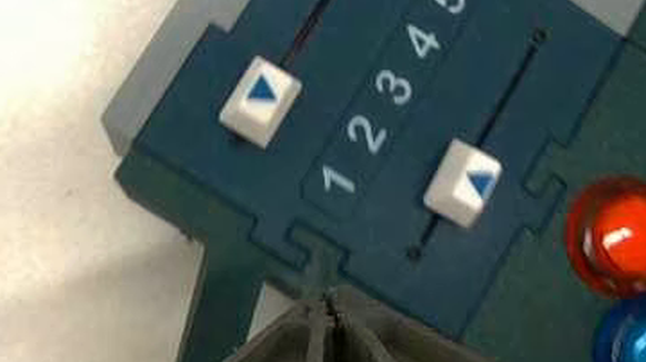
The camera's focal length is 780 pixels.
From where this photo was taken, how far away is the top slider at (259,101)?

18.9cm

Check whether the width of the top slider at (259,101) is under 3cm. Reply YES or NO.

YES

